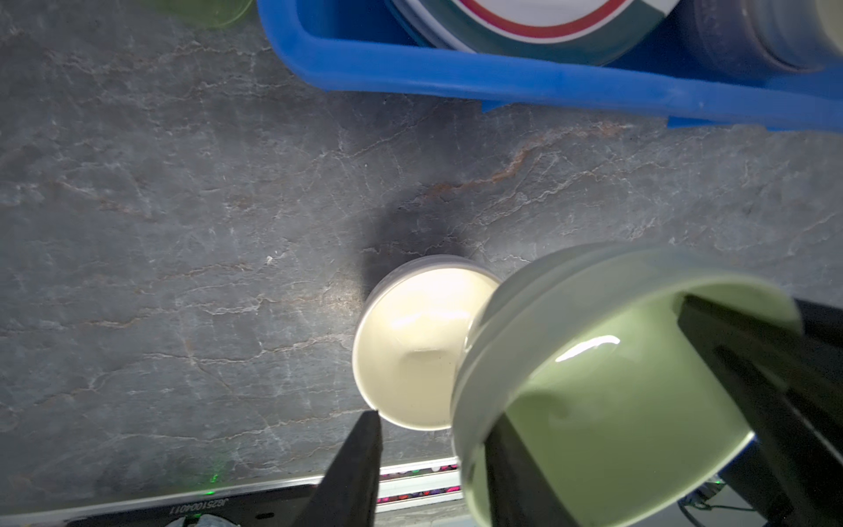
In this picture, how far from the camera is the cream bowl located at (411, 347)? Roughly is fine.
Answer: ~251 mm
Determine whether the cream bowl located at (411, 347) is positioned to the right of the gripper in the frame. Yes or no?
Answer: no
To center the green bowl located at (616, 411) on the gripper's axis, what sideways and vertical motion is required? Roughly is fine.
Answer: 88 mm right and 32 mm down
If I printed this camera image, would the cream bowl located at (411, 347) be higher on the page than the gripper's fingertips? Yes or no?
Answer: yes
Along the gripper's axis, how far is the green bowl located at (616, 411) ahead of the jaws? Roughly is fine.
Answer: ~30 mm
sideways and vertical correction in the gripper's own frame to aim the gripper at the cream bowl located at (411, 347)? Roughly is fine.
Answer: 10 mm left and 87 mm down
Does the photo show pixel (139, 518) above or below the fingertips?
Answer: below
